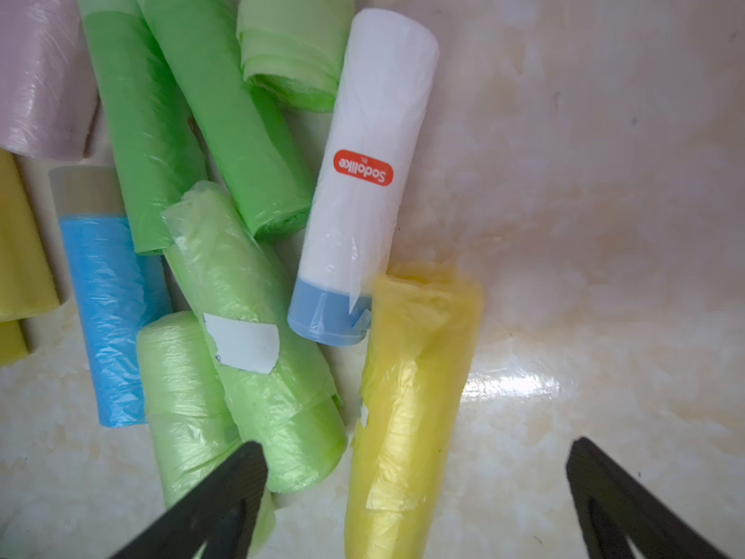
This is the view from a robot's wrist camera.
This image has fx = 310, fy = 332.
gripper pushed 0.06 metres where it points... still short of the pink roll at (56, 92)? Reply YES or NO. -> YES
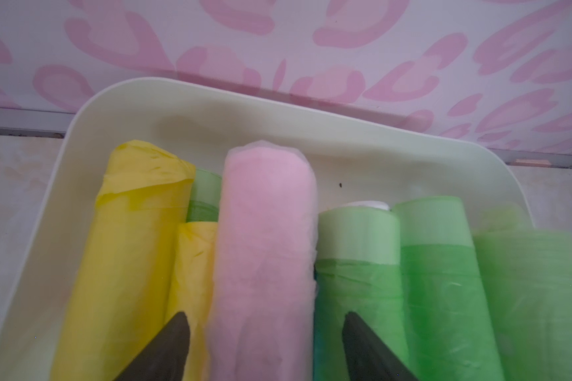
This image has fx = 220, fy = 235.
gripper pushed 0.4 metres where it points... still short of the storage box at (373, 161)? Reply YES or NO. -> NO
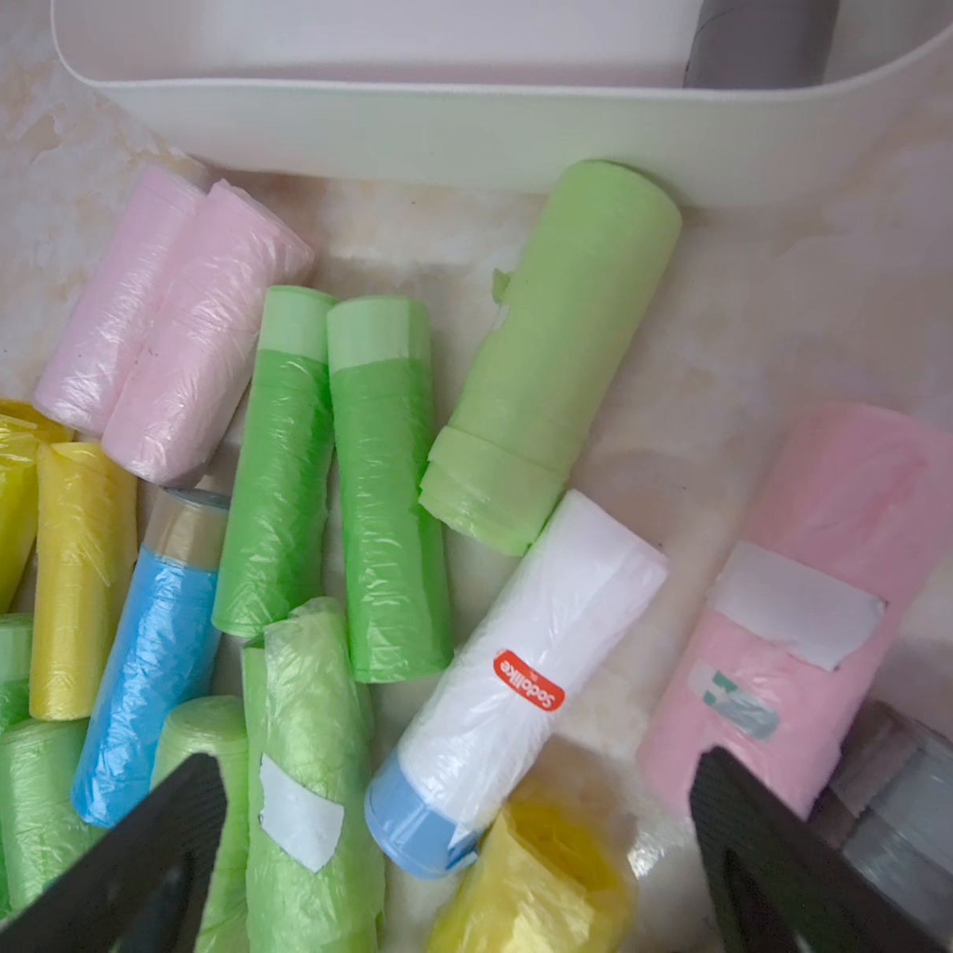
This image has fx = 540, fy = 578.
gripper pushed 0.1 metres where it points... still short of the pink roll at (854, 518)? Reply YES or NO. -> NO
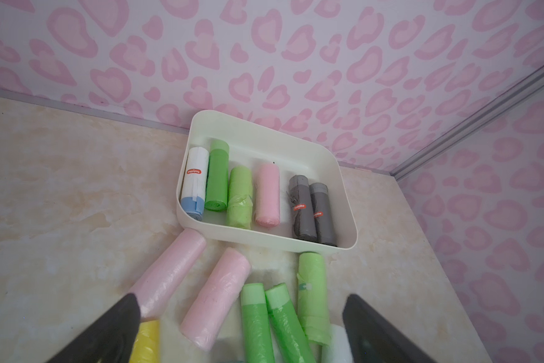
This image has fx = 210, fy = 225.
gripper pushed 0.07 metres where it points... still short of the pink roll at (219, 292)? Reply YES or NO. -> YES
